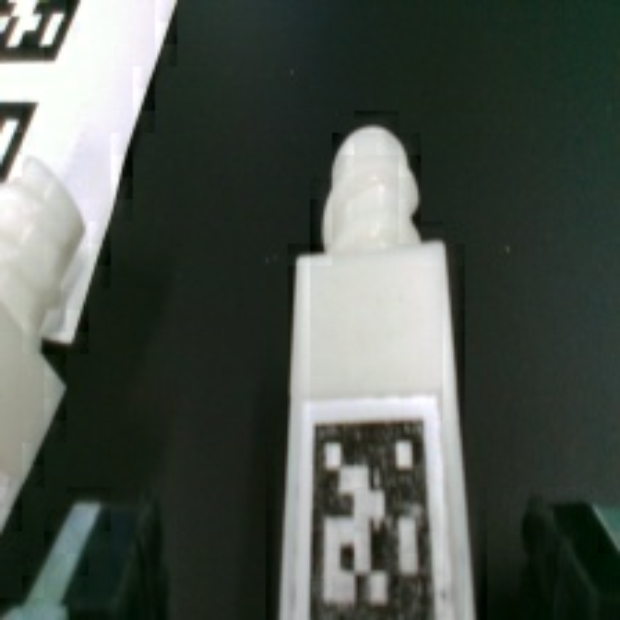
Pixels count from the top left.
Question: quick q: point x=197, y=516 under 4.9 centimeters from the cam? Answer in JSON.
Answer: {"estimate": false}

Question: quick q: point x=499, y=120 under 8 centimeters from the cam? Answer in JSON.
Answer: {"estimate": false}

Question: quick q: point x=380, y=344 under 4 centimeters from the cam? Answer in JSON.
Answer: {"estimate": false}

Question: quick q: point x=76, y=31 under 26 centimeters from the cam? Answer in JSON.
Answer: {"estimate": true}

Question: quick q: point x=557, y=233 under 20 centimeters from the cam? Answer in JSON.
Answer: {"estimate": true}

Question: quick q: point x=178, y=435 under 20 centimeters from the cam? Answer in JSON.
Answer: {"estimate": true}

